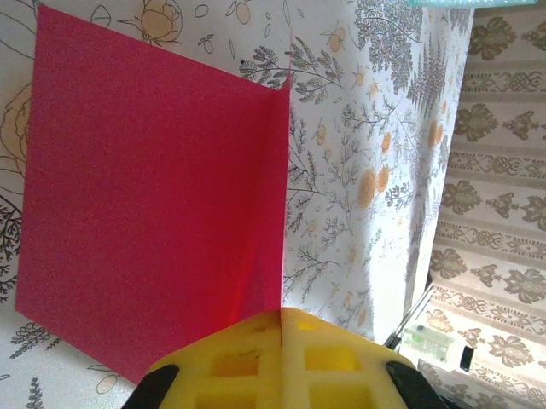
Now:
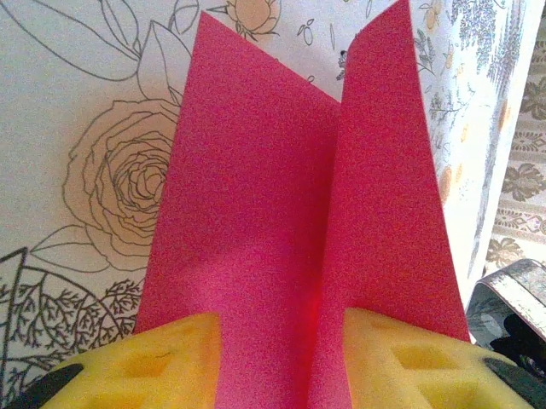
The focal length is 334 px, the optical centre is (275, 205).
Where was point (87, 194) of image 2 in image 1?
[18, 137]
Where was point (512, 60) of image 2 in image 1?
[437, 87]
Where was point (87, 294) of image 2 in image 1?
[15, 209]
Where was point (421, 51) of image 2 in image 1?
[327, 68]
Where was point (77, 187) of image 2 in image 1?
[10, 130]
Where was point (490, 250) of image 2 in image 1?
[434, 260]
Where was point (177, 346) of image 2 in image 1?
on the gripper
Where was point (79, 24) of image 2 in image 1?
[16, 21]
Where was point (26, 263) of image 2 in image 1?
out of view
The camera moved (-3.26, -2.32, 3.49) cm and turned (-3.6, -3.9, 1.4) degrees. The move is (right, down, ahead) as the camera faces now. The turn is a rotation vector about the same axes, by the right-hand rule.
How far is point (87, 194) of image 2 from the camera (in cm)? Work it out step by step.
Match in image 1: (18, 137)
Lens distortion: small
With the camera's turn undone = (18, 137) rotated by (3.6, 3.9, -1.4) degrees = (47, 125)
Disparity in y = 125 − 194 = -69 px
Pixels from centre = 125 − 205 = -80 px
Depth = (focal length × move down − pixels from centre × move ahead) ÷ disparity = (334 × (-2.32) − (-80) × 3.49) ÷ (-69) = (-774.88 − (-279.2)) ÷ (-69) = -495.68 ÷ (-69) = 7.2 cm
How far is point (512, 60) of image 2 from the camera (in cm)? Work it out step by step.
Match in image 1: (437, 87)
Lens distortion: small
With the camera's turn undone = (437, 87) rotated by (3.6, 3.9, -1.4) degrees = (467, 53)
Disparity in x = 467 − 512 = -45 px
Pixels from centre = 467 − 275 = 192 px
Depth = (focal length × move right − pixels from centre × move ahead) ÷ disparity = (334 × (-3.26) − 192 × 3.49) ÷ (-45) = (-1088.84 − 670.08) ÷ (-45) = -1758.92 ÷ (-45) = 39.1 cm
